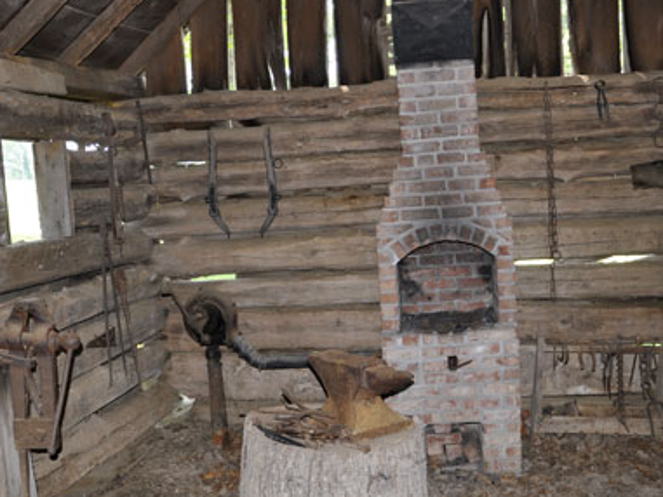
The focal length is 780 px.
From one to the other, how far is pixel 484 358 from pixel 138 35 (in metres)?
4.10

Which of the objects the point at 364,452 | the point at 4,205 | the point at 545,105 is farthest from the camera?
the point at 545,105

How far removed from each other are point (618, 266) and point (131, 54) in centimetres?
478

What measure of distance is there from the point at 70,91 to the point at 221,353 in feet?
8.84

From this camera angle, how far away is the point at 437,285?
654cm

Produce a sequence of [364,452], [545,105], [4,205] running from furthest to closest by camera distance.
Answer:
1. [545,105]
2. [4,205]
3. [364,452]

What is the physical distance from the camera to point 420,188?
607cm

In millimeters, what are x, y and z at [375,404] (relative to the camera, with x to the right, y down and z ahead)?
(266, 951, 4723)

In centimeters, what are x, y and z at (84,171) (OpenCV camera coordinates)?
(-203, -63, 661)

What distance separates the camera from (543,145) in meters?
6.99

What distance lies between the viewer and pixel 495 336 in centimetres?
603

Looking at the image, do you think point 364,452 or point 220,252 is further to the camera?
point 220,252

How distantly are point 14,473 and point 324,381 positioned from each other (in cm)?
191

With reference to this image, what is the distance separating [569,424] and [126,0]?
5015mm

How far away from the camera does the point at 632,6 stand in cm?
702

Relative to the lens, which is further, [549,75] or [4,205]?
[549,75]

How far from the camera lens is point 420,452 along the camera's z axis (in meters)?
4.53

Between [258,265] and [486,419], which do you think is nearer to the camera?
[486,419]

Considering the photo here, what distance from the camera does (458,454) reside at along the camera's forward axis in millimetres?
6207

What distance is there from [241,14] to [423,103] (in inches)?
87.2

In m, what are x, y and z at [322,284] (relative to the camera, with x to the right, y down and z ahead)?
(-0.08, 0.33, 7.22)

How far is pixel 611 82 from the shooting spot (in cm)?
684

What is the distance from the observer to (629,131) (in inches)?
271
